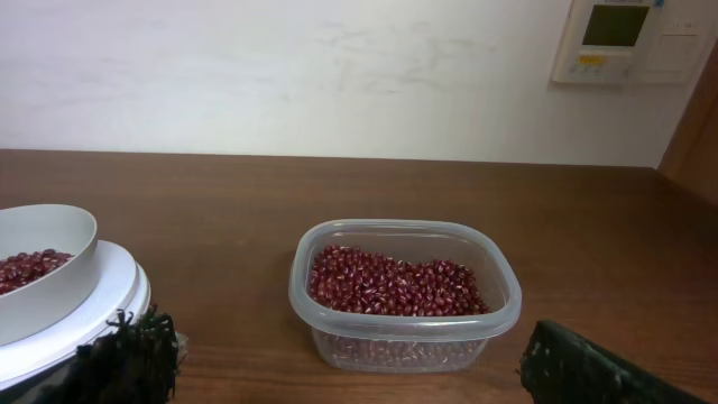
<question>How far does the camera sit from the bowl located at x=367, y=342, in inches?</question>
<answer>About 9.6 inches</answer>
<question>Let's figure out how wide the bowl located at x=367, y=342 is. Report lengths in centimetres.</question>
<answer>About 15.5 centimetres</answer>
